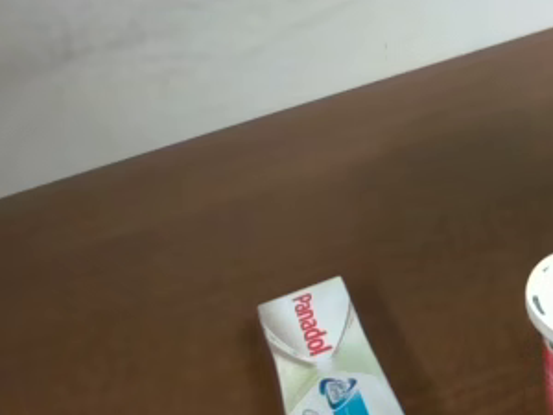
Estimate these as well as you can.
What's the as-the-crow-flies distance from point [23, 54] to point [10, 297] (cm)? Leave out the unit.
24.2
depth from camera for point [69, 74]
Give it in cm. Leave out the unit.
59.1
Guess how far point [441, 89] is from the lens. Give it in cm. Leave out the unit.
55.7
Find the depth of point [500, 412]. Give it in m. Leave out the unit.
0.273
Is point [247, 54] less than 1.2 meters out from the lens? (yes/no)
Yes
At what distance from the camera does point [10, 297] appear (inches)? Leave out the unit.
18.9
